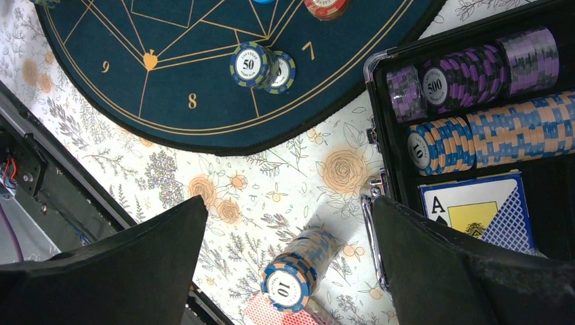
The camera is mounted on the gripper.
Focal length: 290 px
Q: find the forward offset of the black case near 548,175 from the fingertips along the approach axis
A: Approx. 0.040 m.
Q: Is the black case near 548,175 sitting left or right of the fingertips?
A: Right.
